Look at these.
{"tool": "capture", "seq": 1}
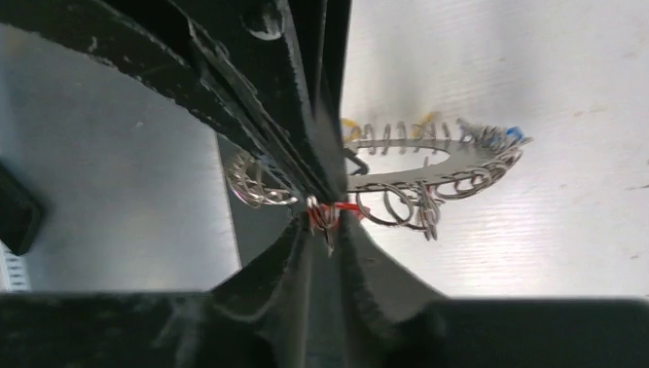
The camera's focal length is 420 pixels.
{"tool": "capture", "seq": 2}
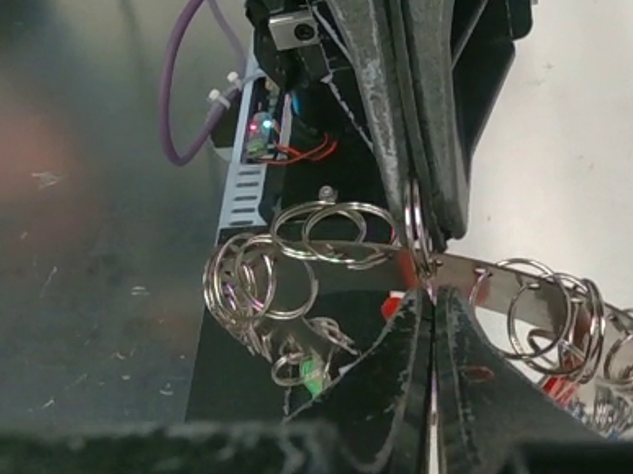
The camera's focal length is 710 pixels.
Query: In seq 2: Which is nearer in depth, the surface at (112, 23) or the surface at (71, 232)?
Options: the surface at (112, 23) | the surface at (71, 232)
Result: the surface at (71, 232)
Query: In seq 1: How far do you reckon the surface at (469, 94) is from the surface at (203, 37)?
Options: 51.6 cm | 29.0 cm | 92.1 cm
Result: 29.0 cm
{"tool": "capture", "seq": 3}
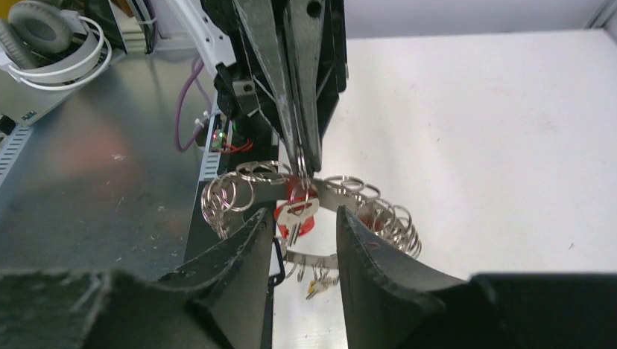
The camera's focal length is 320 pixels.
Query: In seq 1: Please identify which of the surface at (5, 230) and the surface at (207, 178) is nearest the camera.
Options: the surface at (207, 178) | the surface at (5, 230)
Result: the surface at (207, 178)
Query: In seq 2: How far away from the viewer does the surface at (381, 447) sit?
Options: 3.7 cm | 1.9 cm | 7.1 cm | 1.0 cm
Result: 7.1 cm
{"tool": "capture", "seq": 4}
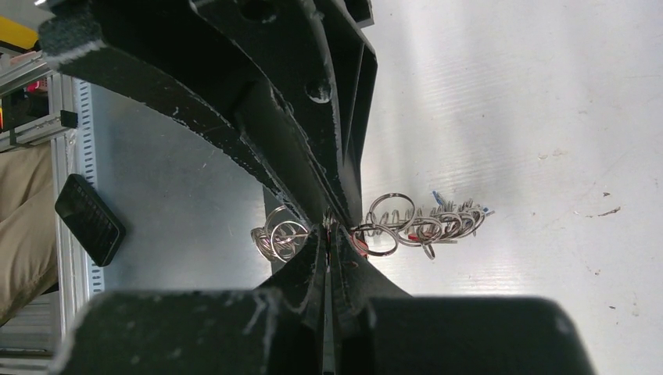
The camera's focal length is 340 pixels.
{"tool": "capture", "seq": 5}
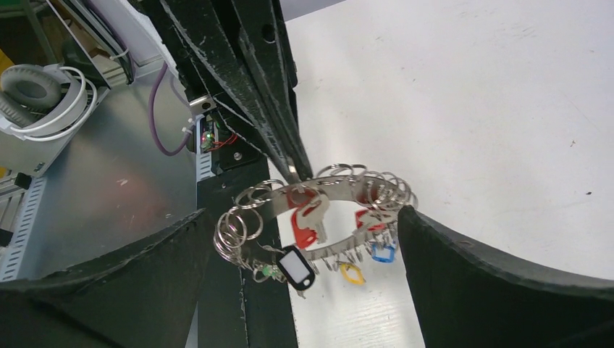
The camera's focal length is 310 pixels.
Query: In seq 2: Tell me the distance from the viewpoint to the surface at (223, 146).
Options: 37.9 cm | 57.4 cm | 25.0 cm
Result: 57.4 cm
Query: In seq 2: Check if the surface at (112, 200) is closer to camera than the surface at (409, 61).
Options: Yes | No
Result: No
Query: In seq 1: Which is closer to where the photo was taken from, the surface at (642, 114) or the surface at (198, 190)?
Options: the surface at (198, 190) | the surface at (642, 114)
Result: the surface at (642, 114)
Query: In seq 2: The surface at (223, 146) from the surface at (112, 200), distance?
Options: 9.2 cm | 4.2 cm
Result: 9.2 cm
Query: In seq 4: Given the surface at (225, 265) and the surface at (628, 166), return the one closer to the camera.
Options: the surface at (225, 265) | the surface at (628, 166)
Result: the surface at (628, 166)
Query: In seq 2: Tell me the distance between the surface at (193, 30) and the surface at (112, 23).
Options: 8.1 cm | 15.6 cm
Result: 8.1 cm
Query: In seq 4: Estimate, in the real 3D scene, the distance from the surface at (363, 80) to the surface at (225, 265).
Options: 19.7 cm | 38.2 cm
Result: 38.2 cm
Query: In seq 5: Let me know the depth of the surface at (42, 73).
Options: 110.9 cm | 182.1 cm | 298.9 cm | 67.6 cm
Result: 67.6 cm
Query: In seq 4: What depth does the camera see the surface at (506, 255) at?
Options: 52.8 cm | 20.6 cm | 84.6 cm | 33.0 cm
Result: 33.0 cm
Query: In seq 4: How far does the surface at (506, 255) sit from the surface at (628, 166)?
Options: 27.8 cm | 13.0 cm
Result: 13.0 cm
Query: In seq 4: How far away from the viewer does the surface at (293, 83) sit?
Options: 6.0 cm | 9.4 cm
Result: 9.4 cm
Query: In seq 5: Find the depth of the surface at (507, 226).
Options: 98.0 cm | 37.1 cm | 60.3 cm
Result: 37.1 cm
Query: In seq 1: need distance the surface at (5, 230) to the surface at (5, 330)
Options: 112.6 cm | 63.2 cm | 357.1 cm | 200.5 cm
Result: 63.2 cm
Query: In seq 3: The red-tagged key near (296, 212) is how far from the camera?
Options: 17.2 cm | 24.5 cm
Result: 17.2 cm
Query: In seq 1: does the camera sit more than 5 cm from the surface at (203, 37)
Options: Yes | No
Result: Yes
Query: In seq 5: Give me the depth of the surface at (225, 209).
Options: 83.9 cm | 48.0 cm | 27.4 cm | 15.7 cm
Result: 48.0 cm
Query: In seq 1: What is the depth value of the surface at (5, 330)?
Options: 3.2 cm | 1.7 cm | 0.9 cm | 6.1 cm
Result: 3.2 cm
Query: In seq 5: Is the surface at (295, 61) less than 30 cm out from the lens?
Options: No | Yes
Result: No
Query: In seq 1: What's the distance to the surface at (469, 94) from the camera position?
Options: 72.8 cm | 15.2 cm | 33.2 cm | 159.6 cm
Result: 33.2 cm
